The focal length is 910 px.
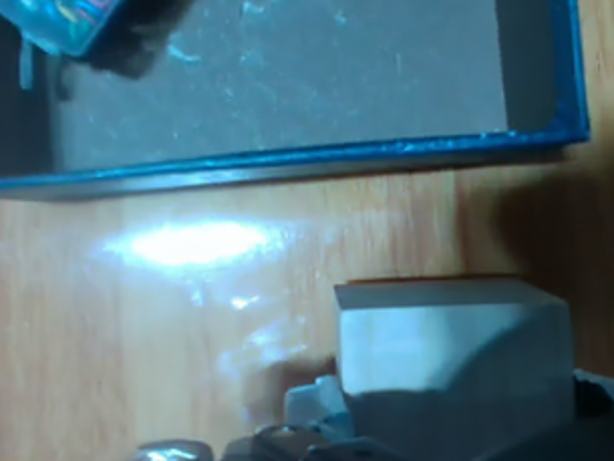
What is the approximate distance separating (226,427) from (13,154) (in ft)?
0.327

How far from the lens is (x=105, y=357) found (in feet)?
0.887

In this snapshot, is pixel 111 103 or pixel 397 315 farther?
pixel 111 103

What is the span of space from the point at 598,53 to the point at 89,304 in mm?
168

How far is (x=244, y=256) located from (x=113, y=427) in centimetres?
6.3

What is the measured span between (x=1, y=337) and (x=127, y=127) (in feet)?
0.238

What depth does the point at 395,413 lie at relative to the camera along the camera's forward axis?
173 mm

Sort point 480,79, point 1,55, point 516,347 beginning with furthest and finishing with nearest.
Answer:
point 480,79 → point 1,55 → point 516,347

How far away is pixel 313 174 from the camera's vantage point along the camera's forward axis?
0.850 ft

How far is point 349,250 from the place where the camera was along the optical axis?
0.270 meters

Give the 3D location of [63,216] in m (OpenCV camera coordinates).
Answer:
(-0.073, -0.004, 0.271)

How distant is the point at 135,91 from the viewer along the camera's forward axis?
10.58 inches

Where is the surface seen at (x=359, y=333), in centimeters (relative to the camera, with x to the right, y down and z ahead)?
(1.0, 2.0, 17.5)

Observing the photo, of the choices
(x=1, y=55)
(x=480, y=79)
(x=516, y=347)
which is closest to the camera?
(x=516, y=347)

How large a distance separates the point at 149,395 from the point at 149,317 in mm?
23

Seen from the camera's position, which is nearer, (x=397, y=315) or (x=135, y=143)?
(x=397, y=315)

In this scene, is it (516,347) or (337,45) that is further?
(337,45)

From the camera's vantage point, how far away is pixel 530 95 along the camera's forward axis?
0.817 ft

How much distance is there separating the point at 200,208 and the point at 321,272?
0.134 ft

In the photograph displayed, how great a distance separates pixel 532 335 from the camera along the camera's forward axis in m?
0.172

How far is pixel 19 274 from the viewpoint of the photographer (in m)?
0.271

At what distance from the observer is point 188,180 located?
8.81 inches

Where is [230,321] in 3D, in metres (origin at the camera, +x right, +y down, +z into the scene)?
(-0.023, 0.027, 0.270)
